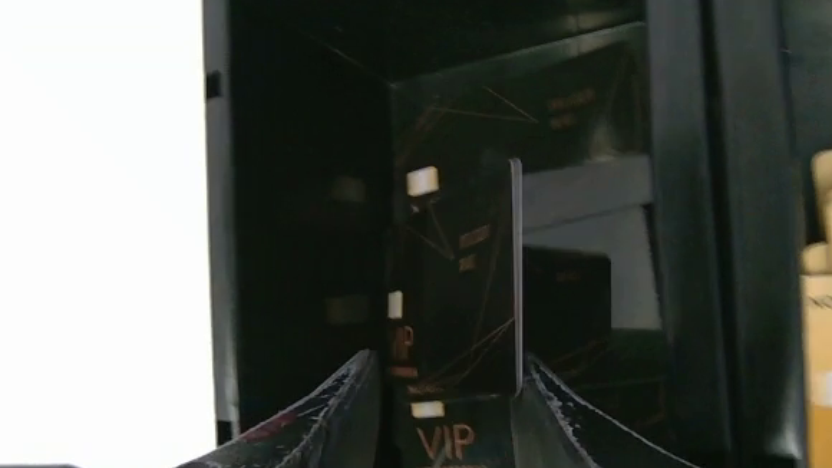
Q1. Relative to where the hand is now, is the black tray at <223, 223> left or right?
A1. Left

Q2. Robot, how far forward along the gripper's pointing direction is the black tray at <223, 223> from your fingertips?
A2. 23 mm

